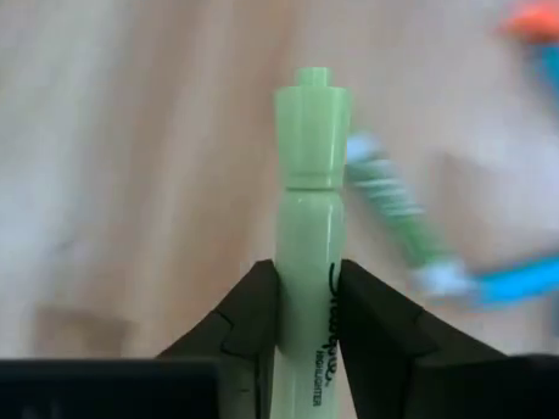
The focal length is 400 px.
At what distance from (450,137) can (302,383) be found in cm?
16.8

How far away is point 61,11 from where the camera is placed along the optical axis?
157 millimetres

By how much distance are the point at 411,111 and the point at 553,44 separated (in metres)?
0.113

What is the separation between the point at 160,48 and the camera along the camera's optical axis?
169mm

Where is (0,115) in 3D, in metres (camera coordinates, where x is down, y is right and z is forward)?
(-0.036, -0.107, 0.148)

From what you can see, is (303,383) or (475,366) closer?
(475,366)

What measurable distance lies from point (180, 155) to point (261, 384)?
0.125 m

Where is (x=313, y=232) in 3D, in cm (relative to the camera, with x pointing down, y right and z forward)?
(0.5, 0.8, 9.3)

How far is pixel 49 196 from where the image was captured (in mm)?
152

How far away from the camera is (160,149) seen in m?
0.166

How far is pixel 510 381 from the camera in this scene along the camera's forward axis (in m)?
0.039

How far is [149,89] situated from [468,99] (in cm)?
17.0

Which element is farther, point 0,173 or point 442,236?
point 442,236

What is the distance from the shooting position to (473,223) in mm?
216

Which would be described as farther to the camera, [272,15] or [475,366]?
[272,15]

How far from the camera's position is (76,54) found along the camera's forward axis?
15.8 centimetres

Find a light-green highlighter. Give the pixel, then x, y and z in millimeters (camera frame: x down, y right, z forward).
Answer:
(308,208), at (0, 7, 93)

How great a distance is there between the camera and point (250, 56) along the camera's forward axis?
18.2 cm
